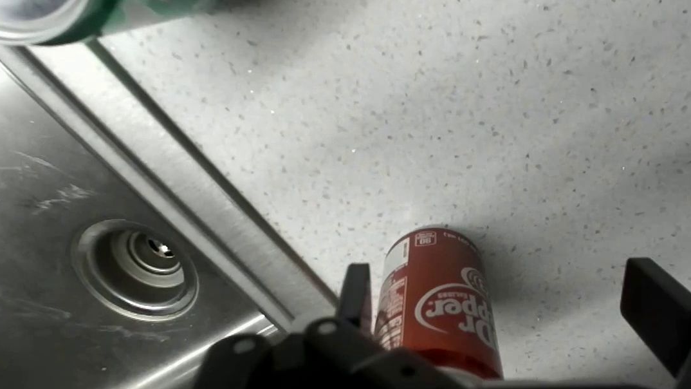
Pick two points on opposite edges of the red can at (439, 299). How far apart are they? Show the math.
Physical size ≈ 5.4 cm
Edge pixels: (380, 291), (491, 307)
Apparent size = √((491 − 380)² + (307 − 291)²) = 112 px
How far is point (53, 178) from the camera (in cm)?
39.8
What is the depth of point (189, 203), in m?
0.257
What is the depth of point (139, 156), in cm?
24.5
